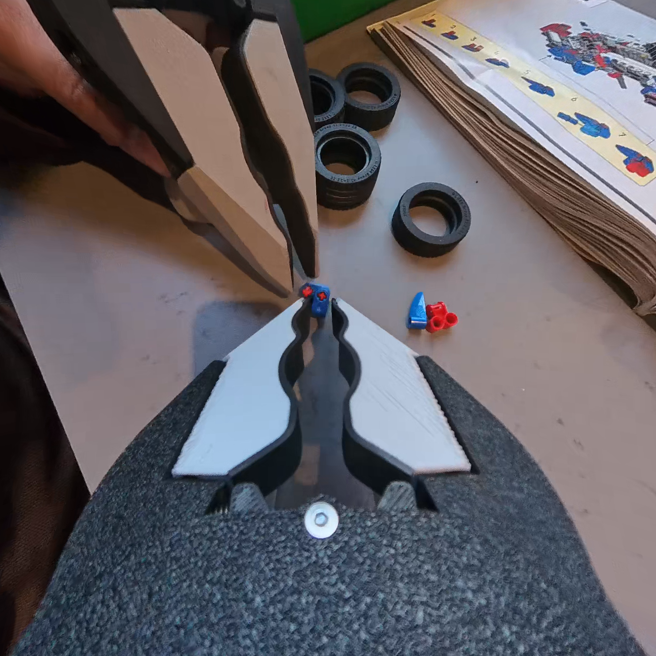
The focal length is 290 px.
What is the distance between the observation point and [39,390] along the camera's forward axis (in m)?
0.15

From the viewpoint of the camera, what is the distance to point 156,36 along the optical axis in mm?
89

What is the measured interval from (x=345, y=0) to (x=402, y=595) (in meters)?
0.31

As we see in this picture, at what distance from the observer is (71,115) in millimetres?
152

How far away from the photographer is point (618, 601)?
136 mm

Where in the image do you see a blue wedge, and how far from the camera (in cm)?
(416, 310), 16.0 cm

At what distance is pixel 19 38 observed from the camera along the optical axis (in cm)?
9.8

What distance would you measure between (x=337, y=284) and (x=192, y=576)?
141 millimetres

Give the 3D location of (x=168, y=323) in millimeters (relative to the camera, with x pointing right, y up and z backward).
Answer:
(-84, 2, -152)

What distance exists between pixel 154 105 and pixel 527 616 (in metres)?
0.14

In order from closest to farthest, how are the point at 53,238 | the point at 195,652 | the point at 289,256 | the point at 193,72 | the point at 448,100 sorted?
the point at 195,652 → the point at 193,72 → the point at 289,256 → the point at 53,238 → the point at 448,100

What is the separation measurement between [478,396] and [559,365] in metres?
0.05

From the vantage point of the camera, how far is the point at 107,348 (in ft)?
0.48

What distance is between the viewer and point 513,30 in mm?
210

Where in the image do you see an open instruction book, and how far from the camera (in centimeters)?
(542,106), 17.8 centimeters

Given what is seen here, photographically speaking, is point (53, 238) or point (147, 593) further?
point (53, 238)

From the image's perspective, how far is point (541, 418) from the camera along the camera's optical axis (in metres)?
0.16

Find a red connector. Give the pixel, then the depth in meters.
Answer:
(440, 317), 0.159 meters

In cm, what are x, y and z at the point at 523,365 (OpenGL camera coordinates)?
(10.8, -2.1, -16.4)

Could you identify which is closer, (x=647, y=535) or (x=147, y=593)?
(x=147, y=593)
